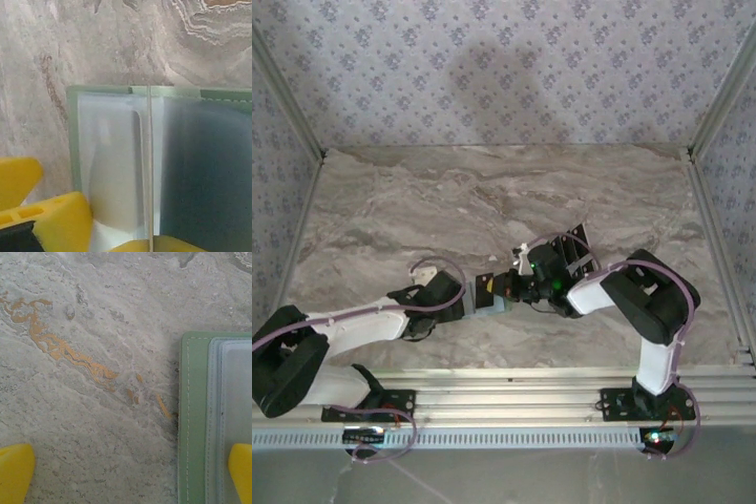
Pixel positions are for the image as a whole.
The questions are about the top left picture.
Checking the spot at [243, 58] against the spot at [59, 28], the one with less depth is the spot at [243, 58].
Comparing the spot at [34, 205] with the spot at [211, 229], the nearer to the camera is the spot at [211, 229].
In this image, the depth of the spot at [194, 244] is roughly 5 inches.
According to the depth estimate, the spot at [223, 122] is 4 inches from the camera.
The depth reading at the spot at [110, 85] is 7 inches.
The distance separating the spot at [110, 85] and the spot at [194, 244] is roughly 3 inches.
